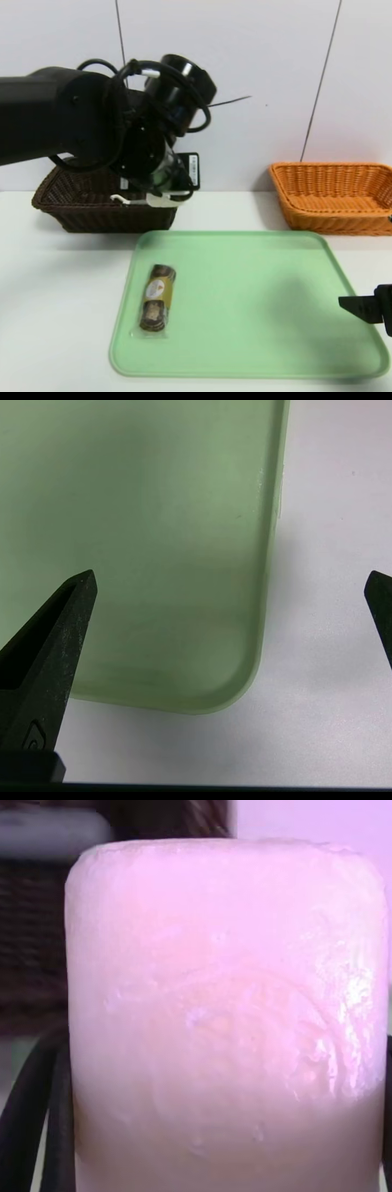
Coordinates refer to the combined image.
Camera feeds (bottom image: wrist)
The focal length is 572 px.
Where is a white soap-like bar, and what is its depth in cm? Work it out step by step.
Pixel: (225, 1060)
Edge pixels: (70, 1068), (385, 1060)
Size in the image = sqrt((385 - 70)^2 + (1068 - 1060)^2) = 315 px
Actual size: about 6.4 cm
Distance from the camera = focal length * actual size / size in the image = 572 * 6.4 / 315 = 11.6 cm
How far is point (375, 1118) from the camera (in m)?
0.116
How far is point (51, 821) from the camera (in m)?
0.260
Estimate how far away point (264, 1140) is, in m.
0.113
